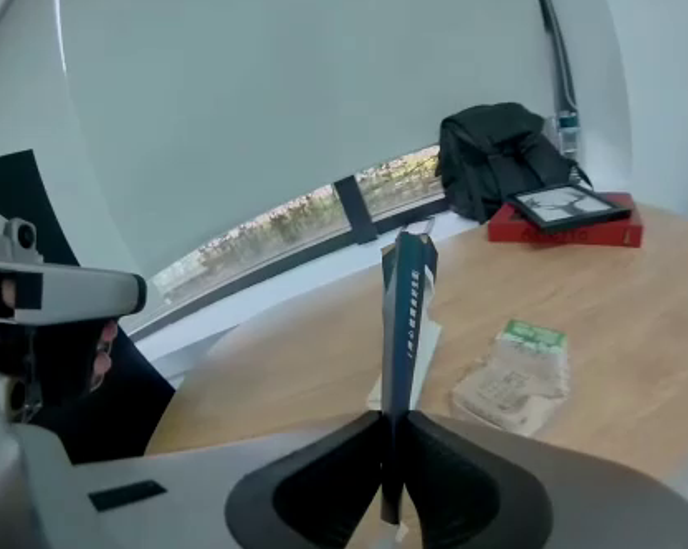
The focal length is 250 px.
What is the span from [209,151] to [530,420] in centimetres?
94.1

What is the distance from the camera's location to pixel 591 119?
54.3cm

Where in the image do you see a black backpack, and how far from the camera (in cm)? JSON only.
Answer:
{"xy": [505, 157], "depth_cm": 56.1}

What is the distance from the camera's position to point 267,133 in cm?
71.0

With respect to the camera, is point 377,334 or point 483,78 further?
point 483,78

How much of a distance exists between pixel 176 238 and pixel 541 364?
100.9 centimetres

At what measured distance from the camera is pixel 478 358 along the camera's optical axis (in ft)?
0.679

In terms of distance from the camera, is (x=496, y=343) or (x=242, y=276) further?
(x=242, y=276)

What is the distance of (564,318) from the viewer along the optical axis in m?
0.190

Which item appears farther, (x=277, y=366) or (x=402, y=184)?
(x=402, y=184)

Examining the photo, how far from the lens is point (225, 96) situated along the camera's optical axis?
0.661 meters

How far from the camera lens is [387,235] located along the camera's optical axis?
2.774 ft

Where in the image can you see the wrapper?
[404, 315]

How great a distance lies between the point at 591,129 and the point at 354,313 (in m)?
1.034

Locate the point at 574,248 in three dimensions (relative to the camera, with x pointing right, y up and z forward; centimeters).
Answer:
(33.2, 4.7, 27.1)

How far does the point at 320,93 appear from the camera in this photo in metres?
0.667

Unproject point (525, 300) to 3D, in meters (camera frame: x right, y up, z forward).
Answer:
(0.208, -0.027, 0.240)

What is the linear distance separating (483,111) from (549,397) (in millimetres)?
793

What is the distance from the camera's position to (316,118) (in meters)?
0.696
